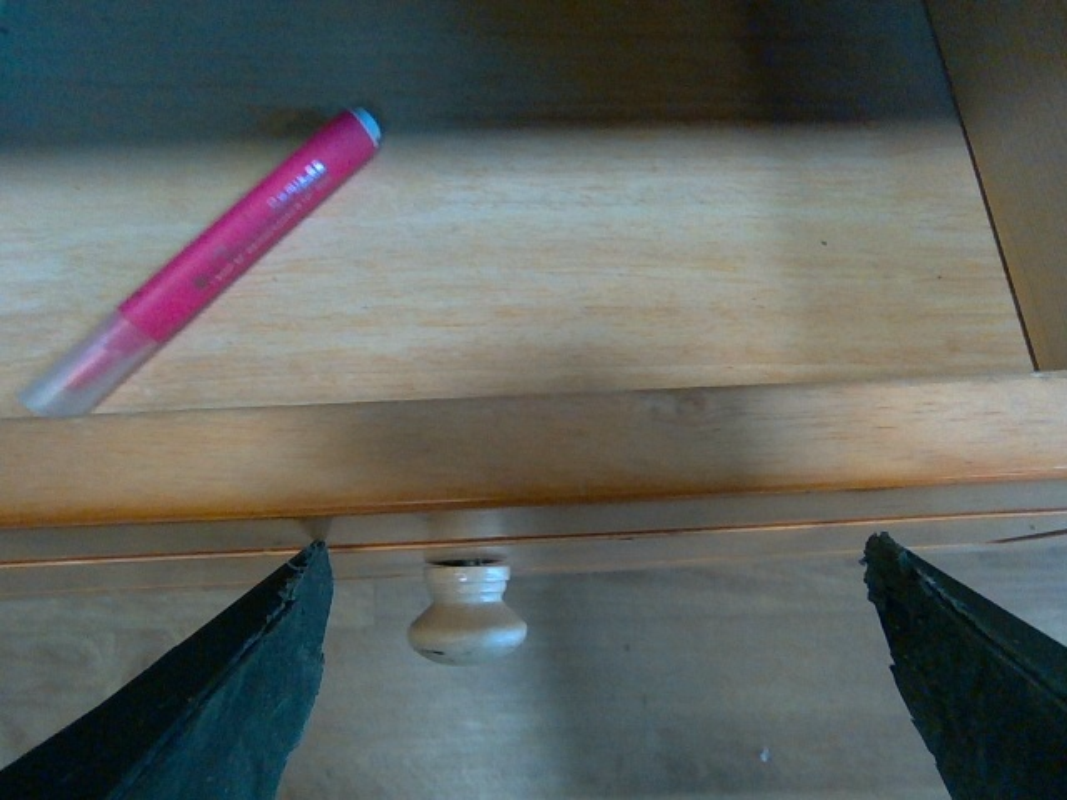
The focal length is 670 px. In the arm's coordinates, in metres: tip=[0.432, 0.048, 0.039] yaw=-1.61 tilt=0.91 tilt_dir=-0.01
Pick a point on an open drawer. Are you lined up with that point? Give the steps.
Open drawer: pixel (551, 452)
Where the gripper would land if lowered vertically: (586, 557)
Error right in the image ≈ -0.005 m
Error up in the image ≈ 0.011 m
Image right, in the arm's axes = (cos(yaw), sin(yaw)) = (cos(-1.61), sin(-1.61)) = (-0.039, -0.999)
Image up, in the arm's axes = (-sin(yaw), cos(yaw)) = (0.999, -0.039)
Move = error right * image right + error up * image up = -0.005 * (-0.039, -0.999) + 0.011 * (0.999, -0.039) = (0.011, 0.005) m
New position = tip + move = (0.432, 0.048) + (0.011, 0.005) = (0.443, 0.053) m
Length of the move = sqrt(0.011^2 + 0.005^2) = 0.012 m
Lined up (within 0.02 m)? 0.012 < 0.02, so yes
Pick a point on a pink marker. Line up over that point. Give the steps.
Pink marker: pixel (219, 250)
Where the gripper would land if lowered vertically: (586, 557)
Error right in the image ≈ -0.104 m
Error up in the image ≈ 0.099 m
Image right, in the arm's axes = (cos(yaw), sin(yaw)) = (cos(-1.61), sin(-1.61)) = (-0.039, -0.999)
Image up, in the arm's axes = (-sin(yaw), cos(yaw)) = (0.999, -0.039)
Move = error right * image right + error up * image up = -0.104 * (-0.039, -0.999) + 0.099 * (0.999, -0.039) = (0.103, 0.100) m
New position = tip + move = (0.432, 0.048) + (0.103, 0.100) = (0.535, 0.148) m
Length of the move = sqrt(0.103^2 + 0.100^2) = 0.144 m
Lined up before moving (within 0.02 m)? 0.144 >= 0.02, so no
